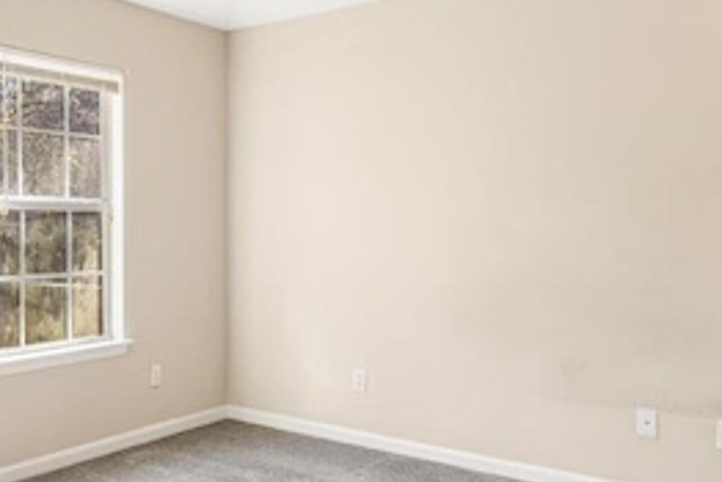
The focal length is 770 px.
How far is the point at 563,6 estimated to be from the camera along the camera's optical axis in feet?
12.9

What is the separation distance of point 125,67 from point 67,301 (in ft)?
4.32

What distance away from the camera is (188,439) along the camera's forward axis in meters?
4.31

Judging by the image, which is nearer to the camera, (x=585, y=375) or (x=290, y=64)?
(x=585, y=375)

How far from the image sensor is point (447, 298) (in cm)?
420

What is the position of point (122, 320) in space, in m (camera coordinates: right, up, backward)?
(-1.32, -0.44, -4.08)

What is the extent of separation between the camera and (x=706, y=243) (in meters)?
3.70

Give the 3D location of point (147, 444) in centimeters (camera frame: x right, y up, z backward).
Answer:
(-120, -114, -415)

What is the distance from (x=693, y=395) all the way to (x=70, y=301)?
9.48 ft

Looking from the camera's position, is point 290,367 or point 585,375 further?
point 290,367

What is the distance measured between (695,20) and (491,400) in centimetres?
190

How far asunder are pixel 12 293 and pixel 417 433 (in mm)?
2238

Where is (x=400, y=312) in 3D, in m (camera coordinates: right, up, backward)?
(0.17, -0.39, -4.32)

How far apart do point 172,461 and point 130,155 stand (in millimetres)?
1666

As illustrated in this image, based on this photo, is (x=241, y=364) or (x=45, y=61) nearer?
(x=45, y=61)

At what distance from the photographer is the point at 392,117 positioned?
4348mm

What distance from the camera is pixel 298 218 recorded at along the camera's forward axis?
4.62 metres

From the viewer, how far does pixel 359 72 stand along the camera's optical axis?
4.44 m

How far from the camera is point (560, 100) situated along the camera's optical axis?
13.0ft

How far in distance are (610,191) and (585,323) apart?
0.61m

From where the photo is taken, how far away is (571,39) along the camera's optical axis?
393 cm
